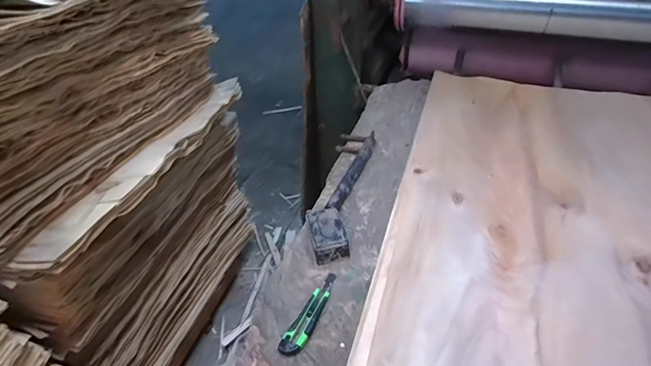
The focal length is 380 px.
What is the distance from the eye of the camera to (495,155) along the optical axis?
3.360ft

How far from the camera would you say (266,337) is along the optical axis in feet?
2.316

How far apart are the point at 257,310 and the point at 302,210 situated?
3.803 ft

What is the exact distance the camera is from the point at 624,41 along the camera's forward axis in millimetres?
1189

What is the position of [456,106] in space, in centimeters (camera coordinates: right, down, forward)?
(39.3, -23.1, 114.2)

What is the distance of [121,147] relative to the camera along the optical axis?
954 millimetres

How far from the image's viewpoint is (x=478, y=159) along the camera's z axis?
39.98 inches

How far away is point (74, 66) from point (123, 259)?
0.462 metres

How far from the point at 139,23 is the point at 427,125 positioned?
0.794 metres

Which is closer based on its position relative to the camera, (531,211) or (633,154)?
(531,211)

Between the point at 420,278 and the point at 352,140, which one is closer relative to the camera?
the point at 420,278

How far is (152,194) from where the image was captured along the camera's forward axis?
1.015 metres

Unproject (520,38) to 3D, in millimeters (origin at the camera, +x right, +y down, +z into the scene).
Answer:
(675, -500, 1311)

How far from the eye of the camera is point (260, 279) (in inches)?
65.91

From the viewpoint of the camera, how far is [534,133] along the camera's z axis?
3.534ft

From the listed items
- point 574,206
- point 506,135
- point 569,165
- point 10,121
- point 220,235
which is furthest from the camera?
point 220,235

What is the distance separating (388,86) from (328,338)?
0.890 m

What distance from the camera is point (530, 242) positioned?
77.8cm

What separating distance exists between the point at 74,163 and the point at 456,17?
3.989 ft

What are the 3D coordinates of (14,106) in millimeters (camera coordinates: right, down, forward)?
(-579, -142, 706)

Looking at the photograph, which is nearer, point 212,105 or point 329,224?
point 329,224

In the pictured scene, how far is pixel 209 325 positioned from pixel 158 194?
730mm

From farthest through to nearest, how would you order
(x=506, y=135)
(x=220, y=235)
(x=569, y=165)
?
(x=220, y=235)
(x=506, y=135)
(x=569, y=165)
